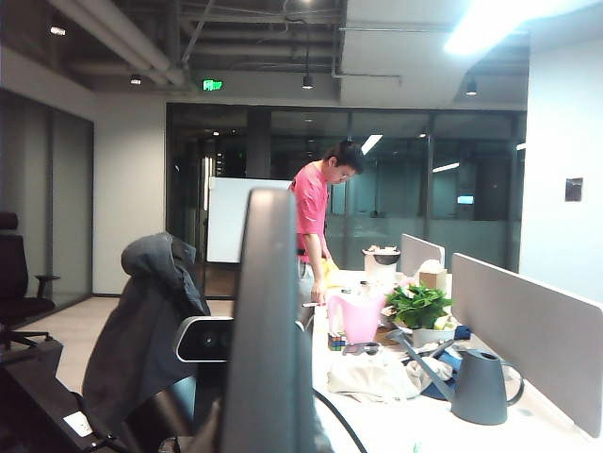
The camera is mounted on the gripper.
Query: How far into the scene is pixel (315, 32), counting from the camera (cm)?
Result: 466.0 cm.
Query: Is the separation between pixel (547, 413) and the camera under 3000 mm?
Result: Yep.
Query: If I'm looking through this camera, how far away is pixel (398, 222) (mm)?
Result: 5492 mm.
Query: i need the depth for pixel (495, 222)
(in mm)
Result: 5388 mm.
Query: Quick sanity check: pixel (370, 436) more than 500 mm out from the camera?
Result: Yep.
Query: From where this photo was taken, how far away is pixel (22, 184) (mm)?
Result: 4102 mm.
